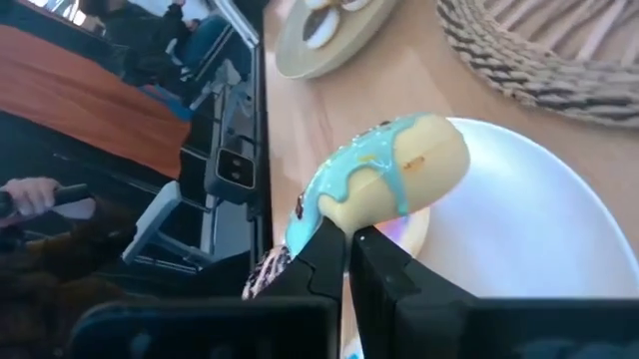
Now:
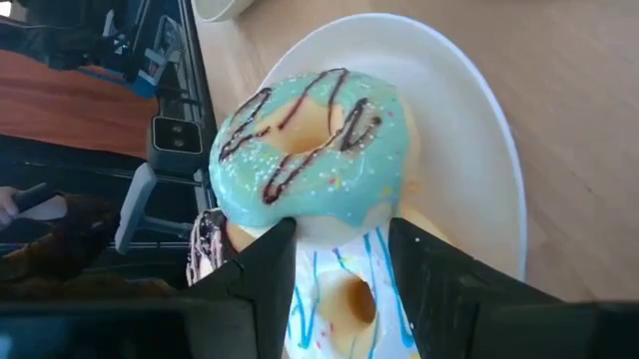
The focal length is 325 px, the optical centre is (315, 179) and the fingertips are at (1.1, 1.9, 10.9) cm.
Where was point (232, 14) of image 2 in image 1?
[308, 76]
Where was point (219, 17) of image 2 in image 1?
[298, 77]
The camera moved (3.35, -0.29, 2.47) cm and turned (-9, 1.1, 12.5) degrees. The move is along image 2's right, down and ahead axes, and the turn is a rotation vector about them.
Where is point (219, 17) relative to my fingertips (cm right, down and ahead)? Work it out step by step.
In image 1: (298, 77)
Lens distortion: small
With the camera's turn undone = (298, 77) rotated by (9, -1.1, -12.5) degrees = (262, 25)
Parallax in x = 262 - 219 = 43 px
Pixels from centre = 262 - 315 = -53 px
Depth = (focal length * move right - pixels from centre * move ahead) / parallax = (325 * 3.35 - (-53) * 2.47) / 43 = (1088.75 - (-130.91)) / 43 = 1219.66 / 43 = 28.4 cm
Right of the camera: about -8.5 cm
Down from the camera: about -14.3 cm
Offset = (right, down, depth) - fingertips = (-8.5, -14.3, 28.4) - (1.1, 1.9, 10.9) = (-9.6, -16.2, 17.5) cm
If I closed now, would that point be between the fingertips? no
